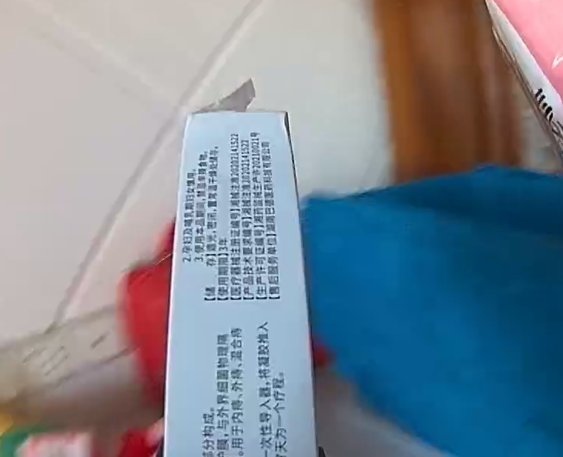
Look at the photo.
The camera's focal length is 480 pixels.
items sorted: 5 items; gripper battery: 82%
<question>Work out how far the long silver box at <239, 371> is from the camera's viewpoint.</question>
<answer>about 98 mm</answer>
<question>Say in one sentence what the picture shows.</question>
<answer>A pale box printed with Chinese text is seen close up over a light surface, with a bright blue item to its right and red, pink and green items partly in view around it.</answer>
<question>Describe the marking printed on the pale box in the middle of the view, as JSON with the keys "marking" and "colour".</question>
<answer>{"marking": "lines of Chinese text running along the length of the box", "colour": "dark"}</answer>
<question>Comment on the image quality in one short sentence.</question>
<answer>The scene is brightly lit, but the picture is soft, with the surroundings blurrier than the box.</answer>
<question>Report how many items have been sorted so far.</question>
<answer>5 items</answer>
